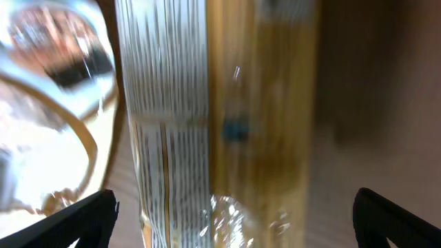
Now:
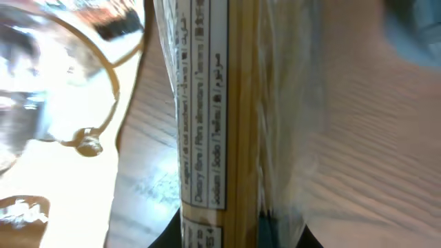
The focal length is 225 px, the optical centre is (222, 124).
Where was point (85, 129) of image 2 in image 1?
[58, 192]
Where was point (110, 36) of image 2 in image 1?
[71, 84]
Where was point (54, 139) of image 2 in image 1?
[22, 203]
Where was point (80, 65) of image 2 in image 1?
[36, 123]
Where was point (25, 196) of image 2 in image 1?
out of view
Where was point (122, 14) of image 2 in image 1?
[84, 55]
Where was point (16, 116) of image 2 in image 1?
out of view
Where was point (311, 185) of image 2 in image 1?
out of view
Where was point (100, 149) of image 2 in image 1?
hidden
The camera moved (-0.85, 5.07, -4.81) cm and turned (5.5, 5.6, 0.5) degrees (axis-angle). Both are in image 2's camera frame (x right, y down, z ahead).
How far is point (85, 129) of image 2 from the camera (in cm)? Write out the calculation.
Match in image 1: (58, 192)
Lens distortion: small
Without the rotation = (58, 192) rotated by (-5.5, -5.6, -0.5) degrees = (15, 225)
Disparity in y = 225 - 129 = 96 px
Pixels from centre = 225 - 124 = 101 px
Depth = (focal length * move down - pixels from centre * move ahead) / disparity = (225 * 5.07 - 101 * (-4.81)) / 96 = (1140.75 - (-485.81)) / 96 = 1626.56 / 96 = 16.9 cm
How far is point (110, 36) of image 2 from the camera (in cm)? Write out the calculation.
Match in image 1: (71, 84)
Lens distortion: small
Without the rotation = (71, 84) rotated by (-5.5, -5.6, -0.5) degrees = (39, 105)
Disparity in x = 39 - 110 = -71 px
Pixels from centre = 39 - 222 = -183 px
Depth = (focal length * move right - pixels from centre * move ahead) / disparity = (225 * (-0.85) - (-183) * (-4.81)) / (-71) = (-191.25 - 880.23) / (-71) = -1071.48 / (-71) = 15.1 cm
